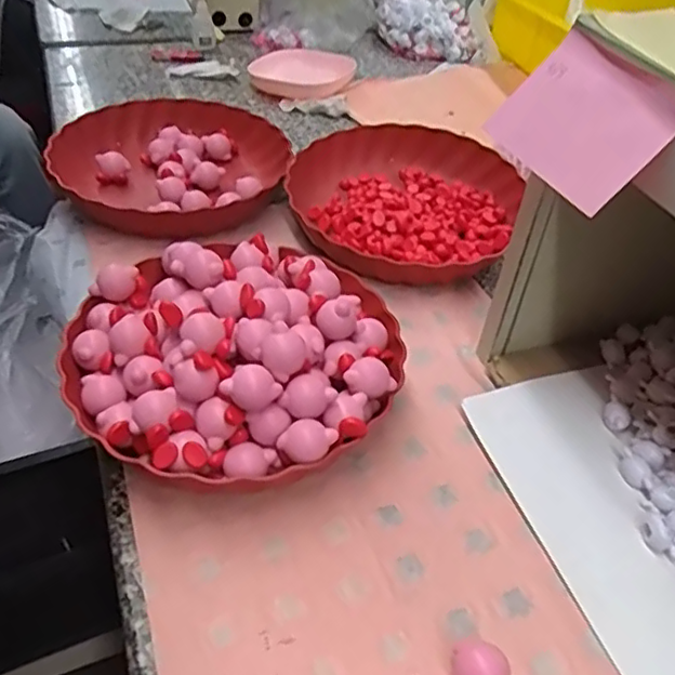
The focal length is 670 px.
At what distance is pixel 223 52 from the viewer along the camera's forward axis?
1.008 meters

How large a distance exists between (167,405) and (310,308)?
0.414ft

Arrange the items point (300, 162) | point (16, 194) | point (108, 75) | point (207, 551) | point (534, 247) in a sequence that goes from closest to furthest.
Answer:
point (207, 551), point (534, 247), point (300, 162), point (108, 75), point (16, 194)

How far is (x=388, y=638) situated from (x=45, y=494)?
1.894ft

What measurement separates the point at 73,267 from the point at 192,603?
34.8cm

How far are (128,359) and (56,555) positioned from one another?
582 millimetres

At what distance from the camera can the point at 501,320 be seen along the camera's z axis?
53.0 cm

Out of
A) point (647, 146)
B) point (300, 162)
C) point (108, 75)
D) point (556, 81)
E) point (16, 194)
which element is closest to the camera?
point (647, 146)

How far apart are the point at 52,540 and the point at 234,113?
604mm

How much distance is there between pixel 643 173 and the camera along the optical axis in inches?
13.62

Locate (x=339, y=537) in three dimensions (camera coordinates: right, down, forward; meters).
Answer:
(0.001, 0.131, 0.440)

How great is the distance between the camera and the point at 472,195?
718mm

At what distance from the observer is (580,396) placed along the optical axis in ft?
1.692

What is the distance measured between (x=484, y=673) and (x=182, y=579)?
183mm

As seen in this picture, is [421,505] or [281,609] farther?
[421,505]

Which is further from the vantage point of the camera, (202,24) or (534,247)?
(202,24)

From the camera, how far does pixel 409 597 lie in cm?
41.3

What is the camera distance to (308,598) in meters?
0.406

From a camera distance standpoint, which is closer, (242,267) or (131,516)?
(131,516)

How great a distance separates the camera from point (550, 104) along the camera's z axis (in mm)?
382

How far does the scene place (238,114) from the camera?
2.529 feet

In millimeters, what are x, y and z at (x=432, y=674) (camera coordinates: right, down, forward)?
(54, 191, 380)

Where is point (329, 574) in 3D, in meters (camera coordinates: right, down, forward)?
(-0.005, 0.149, 0.419)
